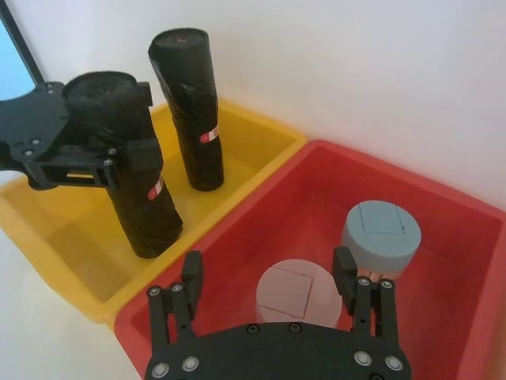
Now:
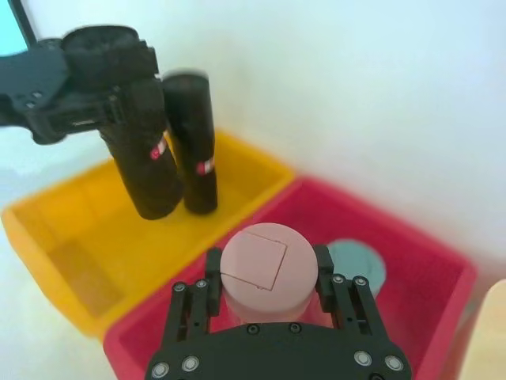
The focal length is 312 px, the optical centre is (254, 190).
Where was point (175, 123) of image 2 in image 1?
[173, 86]
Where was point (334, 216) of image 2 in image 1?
[354, 179]
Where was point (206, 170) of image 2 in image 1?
[211, 138]
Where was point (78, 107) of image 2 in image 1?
moved
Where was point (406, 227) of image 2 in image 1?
[436, 184]
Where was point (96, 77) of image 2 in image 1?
moved
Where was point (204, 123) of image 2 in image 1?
[205, 84]
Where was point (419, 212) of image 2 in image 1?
[449, 167]
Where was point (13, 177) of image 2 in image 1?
hidden
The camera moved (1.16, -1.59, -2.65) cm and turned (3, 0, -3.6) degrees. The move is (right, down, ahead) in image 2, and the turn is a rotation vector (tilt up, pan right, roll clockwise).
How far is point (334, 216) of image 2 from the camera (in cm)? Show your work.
Match in image 1: (354, 179)
Lens distortion: small
Without the rotation = (354, 179) rotated by (-3, 0, 3.6) degrees = (354, 202)
Shift in x = 354 - 334 = 20 px
Pixels from centre = 354 - 254 = 100 px
Depth = (focal length × move right - pixels from centre × move ahead) / shift = (312 × 1.16 - 100 × (-2.65)) / 20 = (361.92 - (-265)) / 20 = 626.92 / 20 = 31.3 cm
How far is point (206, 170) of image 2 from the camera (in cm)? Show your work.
Match in image 1: (211, 138)
Lens distortion: small
Without the rotation = (211, 138) rotated by (-3, 0, 3.6) degrees = (214, 152)
Shift in y = 152 - 170 = -18 px
Pixels from centre = 152 - 190 = -38 px
Depth = (focal length × move down - pixels from centre × move ahead) / shift = (312 × (-1.59) - (-38) × (-2.65)) / (-18) = (-496.08 - 100.7) / (-18) = -596.78 / (-18) = 33.2 cm
